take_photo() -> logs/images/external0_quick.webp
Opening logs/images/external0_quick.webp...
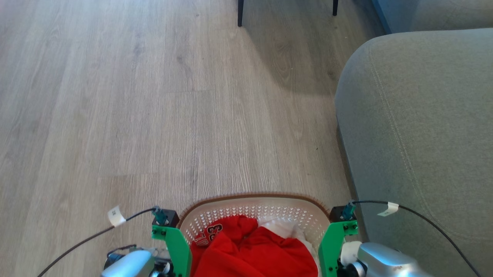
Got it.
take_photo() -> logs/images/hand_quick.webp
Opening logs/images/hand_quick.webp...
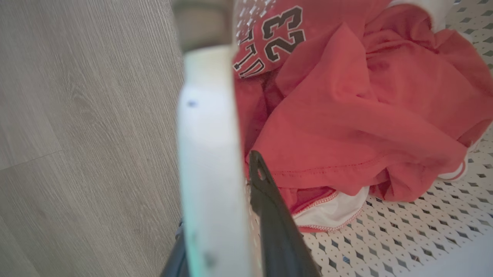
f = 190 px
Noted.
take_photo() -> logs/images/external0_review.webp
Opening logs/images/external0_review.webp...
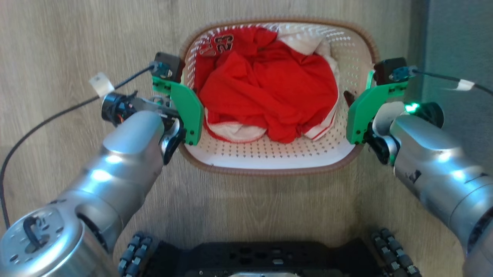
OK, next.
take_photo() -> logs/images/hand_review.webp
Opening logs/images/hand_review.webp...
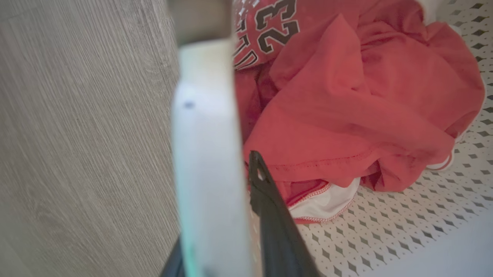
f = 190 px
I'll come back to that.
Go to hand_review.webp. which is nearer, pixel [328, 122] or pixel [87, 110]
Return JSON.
{"result": "pixel [328, 122]"}
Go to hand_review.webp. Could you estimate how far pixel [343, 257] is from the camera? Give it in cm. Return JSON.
{"result_cm": 15.5}
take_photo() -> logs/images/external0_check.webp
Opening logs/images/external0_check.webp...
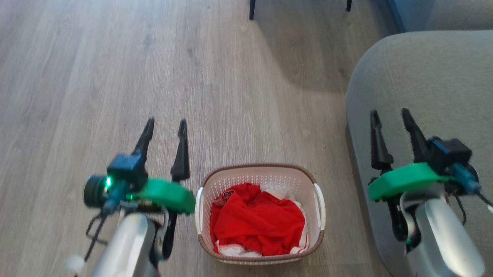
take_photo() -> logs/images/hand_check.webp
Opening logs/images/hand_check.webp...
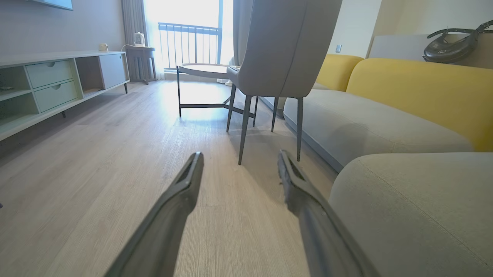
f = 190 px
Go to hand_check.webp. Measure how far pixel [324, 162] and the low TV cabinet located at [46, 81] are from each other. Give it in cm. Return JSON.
{"result_cm": 197.7}
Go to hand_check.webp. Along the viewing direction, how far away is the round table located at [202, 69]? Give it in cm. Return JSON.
{"result_cm": 157.3}
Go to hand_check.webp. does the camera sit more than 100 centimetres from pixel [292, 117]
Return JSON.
{"result": true}
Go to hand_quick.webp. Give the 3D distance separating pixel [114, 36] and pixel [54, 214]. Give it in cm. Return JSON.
{"result_cm": 39.0}
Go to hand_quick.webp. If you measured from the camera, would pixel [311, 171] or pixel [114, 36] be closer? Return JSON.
{"result": "pixel [311, 171]"}
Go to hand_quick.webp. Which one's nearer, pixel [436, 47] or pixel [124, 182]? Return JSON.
{"result": "pixel [436, 47]"}
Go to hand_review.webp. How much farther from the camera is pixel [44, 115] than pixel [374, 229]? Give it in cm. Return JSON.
{"result_cm": 4.8}
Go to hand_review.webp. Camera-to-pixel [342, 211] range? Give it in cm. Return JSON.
{"result_cm": 18.8}
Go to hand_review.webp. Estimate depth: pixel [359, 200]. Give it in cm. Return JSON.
{"result_cm": 19.8}
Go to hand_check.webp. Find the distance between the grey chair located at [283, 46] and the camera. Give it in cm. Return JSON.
{"result_cm": 88.1}
